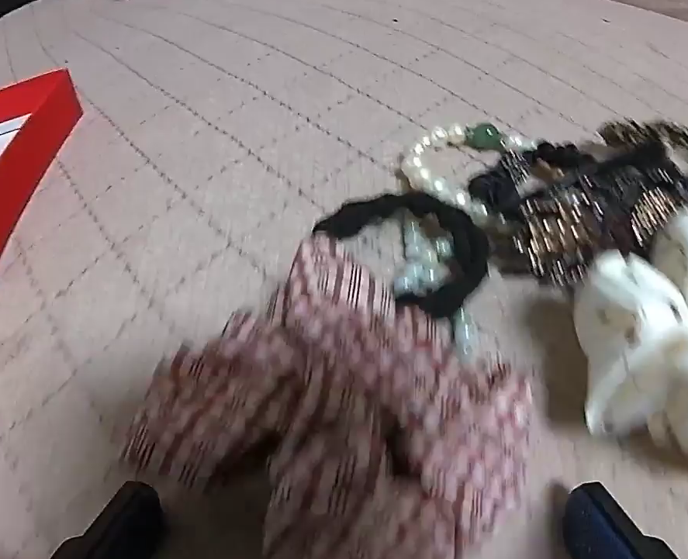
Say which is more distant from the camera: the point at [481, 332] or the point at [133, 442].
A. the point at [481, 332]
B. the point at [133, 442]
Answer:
A
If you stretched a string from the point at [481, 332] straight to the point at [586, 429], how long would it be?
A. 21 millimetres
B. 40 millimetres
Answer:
B
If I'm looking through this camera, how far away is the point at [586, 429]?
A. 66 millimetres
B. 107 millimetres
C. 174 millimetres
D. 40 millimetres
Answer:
B
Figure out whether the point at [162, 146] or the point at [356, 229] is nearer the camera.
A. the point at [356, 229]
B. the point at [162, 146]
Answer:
A
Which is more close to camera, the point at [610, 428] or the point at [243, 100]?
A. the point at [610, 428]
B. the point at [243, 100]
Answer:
A
